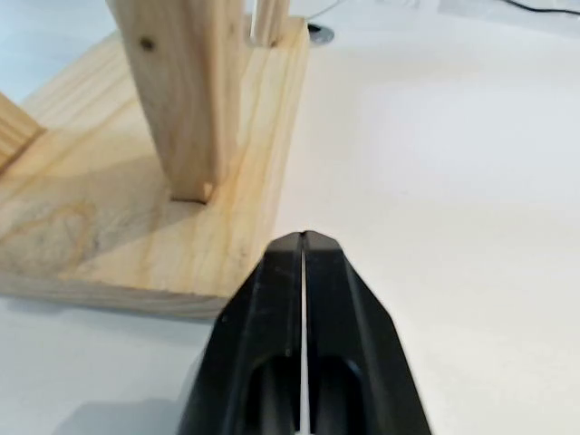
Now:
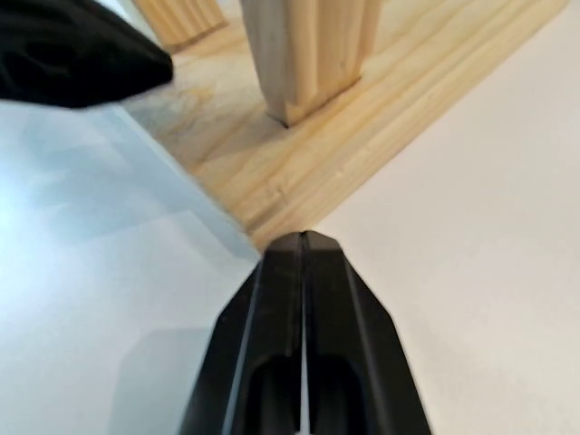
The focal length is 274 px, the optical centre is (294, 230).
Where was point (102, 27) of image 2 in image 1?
out of view
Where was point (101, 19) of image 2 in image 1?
out of view
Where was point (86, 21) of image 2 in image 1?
out of view
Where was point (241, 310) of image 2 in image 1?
on the gripper
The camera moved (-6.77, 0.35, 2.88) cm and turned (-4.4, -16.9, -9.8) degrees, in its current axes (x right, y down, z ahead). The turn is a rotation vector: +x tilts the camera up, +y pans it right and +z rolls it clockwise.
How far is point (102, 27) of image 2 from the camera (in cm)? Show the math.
Same point in image 1: out of view, so can't triangulate
Depth by eye: about 8.0 cm
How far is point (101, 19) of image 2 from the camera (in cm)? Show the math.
Same point in image 1: out of view, so can't triangulate
Depth by eye: about 7.9 cm
